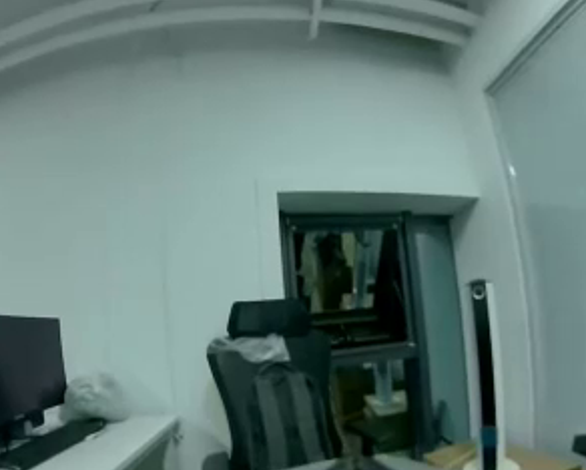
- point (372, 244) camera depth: 89.6 inches
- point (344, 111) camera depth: 79.2 inches
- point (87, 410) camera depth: 47.7 inches
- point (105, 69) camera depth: 82.8 inches
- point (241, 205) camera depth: 69.7 inches
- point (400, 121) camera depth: 79.4 inches
